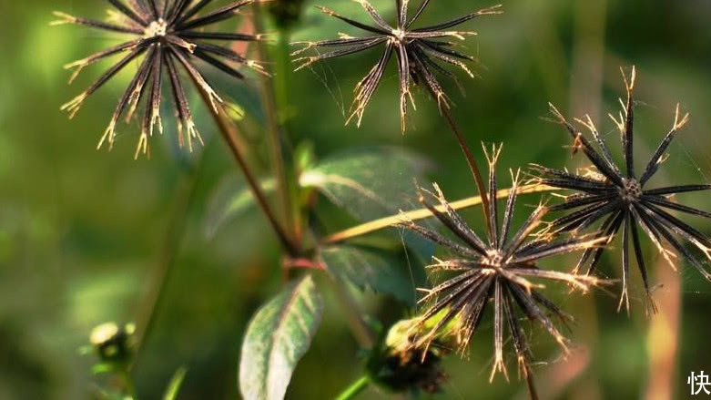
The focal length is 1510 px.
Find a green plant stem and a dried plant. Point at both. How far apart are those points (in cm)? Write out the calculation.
Green plant stem: pixel (424, 213), depth ≈ 16.1 cm
Dried plant: pixel (163, 34), depth ≈ 15.0 cm
Offset in the image plane ≈ 3.2 cm
Depth offset = 16.1 - 15.0 = 1.1 cm
Total distance = √(offset in the image plane² + depth offset²) = √(3.2² + 1.1²) = 3.4 cm
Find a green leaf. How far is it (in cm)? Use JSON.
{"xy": [372, 185], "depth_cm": 18.0}
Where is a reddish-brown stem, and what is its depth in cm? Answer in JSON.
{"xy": [250, 178], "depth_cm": 16.7}
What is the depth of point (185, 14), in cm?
15.2
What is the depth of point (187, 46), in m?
0.148
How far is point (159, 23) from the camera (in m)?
0.152
